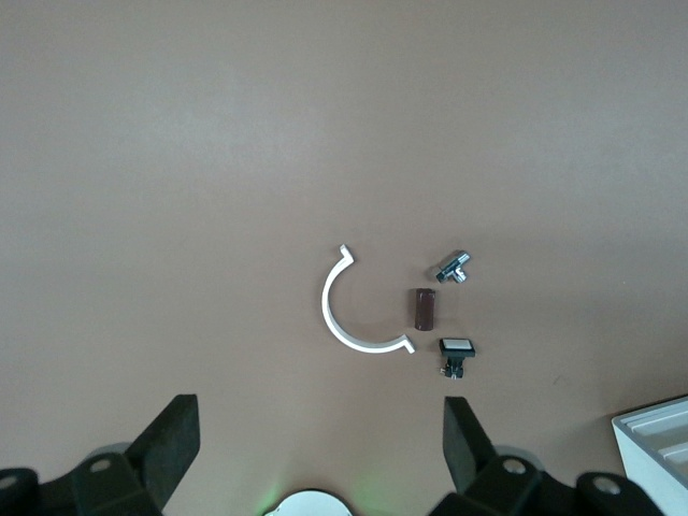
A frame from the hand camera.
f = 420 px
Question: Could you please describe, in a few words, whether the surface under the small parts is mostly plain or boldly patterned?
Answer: Mostly plain, with faint marks

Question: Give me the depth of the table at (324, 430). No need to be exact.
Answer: About 0.71 meters

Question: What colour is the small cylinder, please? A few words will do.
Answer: Dark brown

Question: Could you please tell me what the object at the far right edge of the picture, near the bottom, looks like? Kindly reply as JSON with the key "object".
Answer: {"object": "pale container or tray, partly out of view"}

